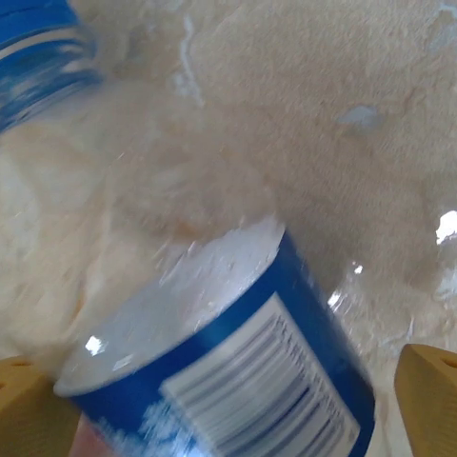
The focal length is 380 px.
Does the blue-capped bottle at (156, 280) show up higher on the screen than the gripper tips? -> yes
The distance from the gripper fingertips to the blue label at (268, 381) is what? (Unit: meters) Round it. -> 0.03 meters
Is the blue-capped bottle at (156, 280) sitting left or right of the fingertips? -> left
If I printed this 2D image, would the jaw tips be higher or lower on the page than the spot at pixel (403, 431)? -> higher
